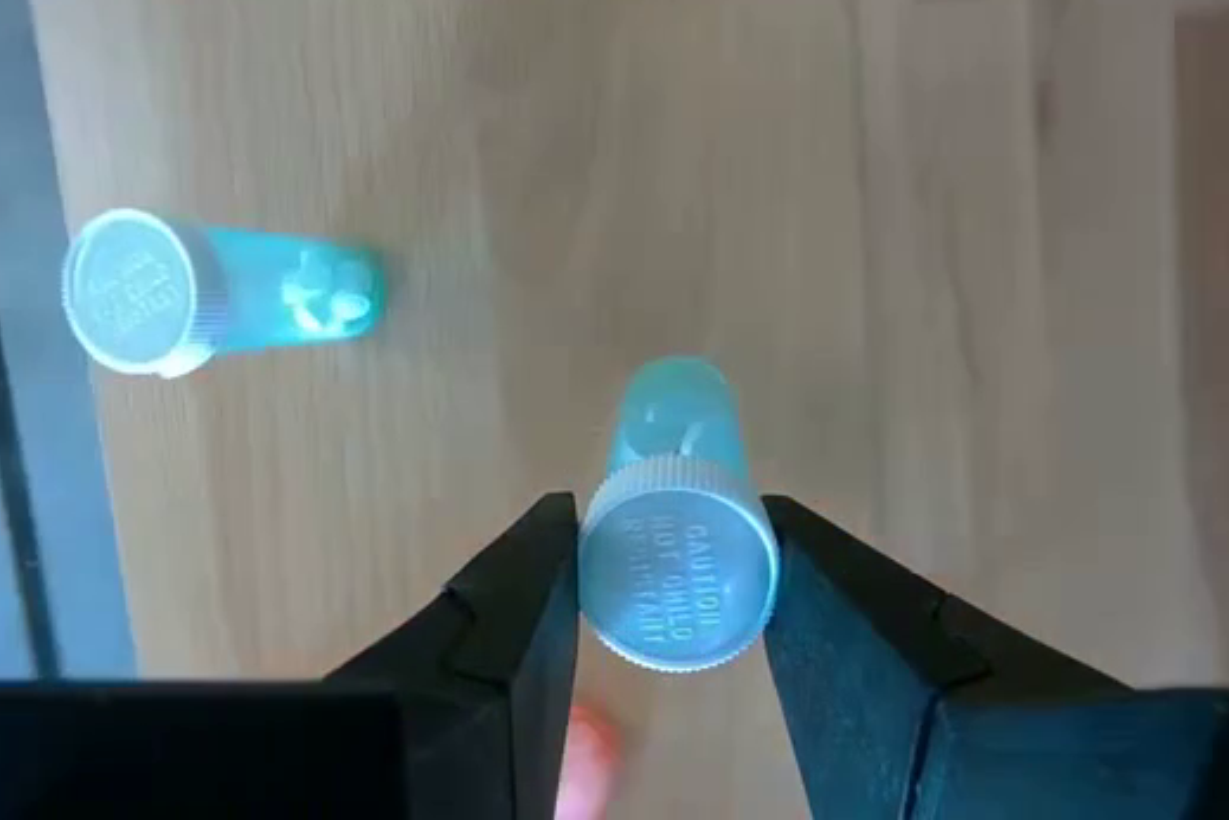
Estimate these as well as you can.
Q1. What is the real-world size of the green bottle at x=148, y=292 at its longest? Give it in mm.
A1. 61 mm.

